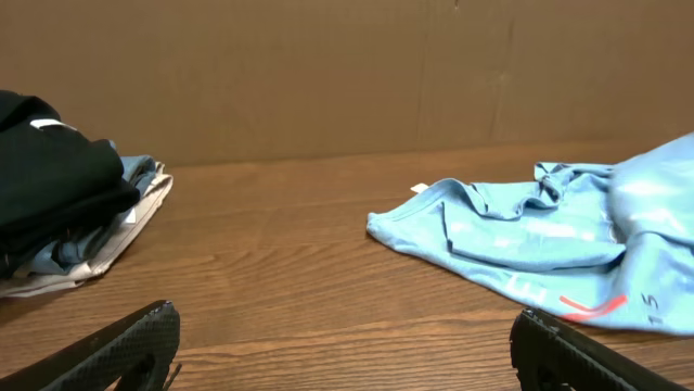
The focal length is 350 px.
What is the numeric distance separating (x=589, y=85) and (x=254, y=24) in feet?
1.91

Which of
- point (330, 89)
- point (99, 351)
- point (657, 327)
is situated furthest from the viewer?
point (330, 89)

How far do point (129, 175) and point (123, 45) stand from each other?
21.2cm

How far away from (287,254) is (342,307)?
3.85 inches

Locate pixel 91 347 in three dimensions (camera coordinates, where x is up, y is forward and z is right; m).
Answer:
(-0.028, 0.066, -0.049)

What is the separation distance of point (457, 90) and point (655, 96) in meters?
0.39

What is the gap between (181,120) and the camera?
56.0 cm

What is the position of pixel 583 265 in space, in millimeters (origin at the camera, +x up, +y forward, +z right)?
(-71, 361, 244)

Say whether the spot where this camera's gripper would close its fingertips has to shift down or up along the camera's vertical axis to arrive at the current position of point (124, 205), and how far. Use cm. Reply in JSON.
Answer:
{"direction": "up", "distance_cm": 2.5}

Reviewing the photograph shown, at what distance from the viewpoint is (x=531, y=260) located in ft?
1.20

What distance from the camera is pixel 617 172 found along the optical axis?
1.575ft

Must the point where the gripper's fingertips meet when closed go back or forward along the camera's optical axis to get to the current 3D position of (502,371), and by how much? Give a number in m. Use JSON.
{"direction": "forward", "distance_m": 0.169}

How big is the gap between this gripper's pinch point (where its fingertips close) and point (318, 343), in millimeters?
213

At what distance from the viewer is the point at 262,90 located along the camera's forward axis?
0.55 metres

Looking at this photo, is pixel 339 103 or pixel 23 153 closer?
pixel 23 153

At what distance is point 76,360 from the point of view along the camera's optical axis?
0.06 metres

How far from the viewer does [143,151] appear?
0.58 m

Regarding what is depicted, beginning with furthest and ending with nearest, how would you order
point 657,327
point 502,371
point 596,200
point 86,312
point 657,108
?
point 657,108 → point 596,200 → point 86,312 → point 657,327 → point 502,371

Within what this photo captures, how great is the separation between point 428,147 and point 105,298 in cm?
52.1

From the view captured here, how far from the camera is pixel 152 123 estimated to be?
55.7cm

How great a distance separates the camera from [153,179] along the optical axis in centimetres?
48.2

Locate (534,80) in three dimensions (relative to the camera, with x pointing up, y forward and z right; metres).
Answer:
(0.201, 0.606, 0.322)

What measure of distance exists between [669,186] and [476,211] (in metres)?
0.23

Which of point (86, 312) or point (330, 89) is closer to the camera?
point (86, 312)

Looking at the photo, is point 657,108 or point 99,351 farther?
point 657,108

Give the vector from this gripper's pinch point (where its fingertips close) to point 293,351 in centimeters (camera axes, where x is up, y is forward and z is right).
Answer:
(-9.0, 18.7, -4.3)

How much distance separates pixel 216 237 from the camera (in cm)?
41.8
